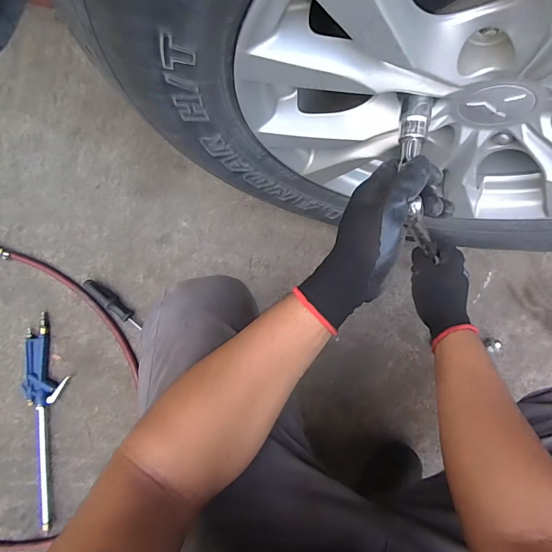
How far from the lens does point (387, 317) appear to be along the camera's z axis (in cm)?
73.2

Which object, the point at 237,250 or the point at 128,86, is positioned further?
the point at 237,250

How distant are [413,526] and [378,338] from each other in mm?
361

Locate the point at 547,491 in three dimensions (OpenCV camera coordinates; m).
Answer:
(0.228, 0.181, 0.310)

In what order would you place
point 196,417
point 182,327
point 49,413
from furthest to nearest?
point 49,413 > point 182,327 > point 196,417

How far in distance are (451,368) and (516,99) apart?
0.913 feet

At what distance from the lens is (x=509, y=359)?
744 mm

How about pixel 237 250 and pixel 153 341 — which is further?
pixel 237 250

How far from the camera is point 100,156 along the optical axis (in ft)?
2.404

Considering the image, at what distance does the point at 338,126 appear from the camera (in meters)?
0.397

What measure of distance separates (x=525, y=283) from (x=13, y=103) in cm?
107.9

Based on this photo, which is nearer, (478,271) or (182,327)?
(182,327)

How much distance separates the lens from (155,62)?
279mm

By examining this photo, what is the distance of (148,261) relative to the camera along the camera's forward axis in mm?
724

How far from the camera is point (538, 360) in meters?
0.736

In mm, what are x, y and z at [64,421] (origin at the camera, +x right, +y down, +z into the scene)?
(-391, 269, 684)

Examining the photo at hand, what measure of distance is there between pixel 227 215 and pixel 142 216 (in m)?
0.168

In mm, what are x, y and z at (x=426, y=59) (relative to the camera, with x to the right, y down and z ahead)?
(111, -159, 272)

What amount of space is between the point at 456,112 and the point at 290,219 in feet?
1.321

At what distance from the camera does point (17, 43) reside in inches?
28.90

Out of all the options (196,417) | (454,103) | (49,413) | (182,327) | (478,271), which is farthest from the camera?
(478,271)

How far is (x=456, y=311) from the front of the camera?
0.500m

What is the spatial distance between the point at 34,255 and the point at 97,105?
0.317m
